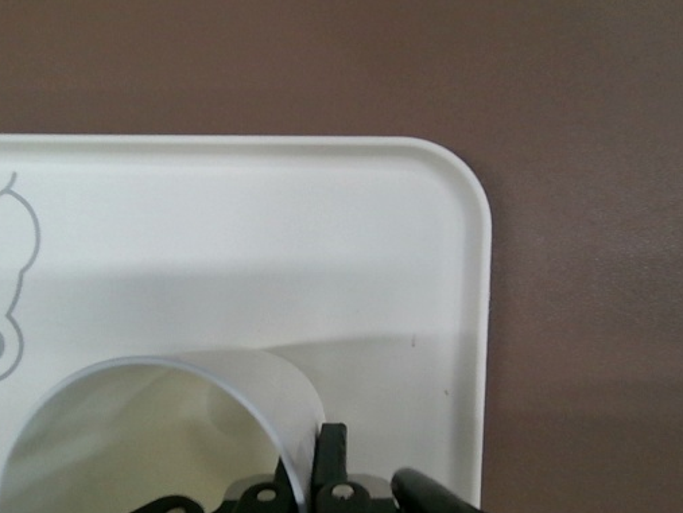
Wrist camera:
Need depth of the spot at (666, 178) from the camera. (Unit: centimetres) 19.2 centimetres
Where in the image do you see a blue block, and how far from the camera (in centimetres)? I can't tell, because I don't see any blue block.
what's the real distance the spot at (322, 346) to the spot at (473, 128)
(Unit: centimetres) 10.3 centimetres
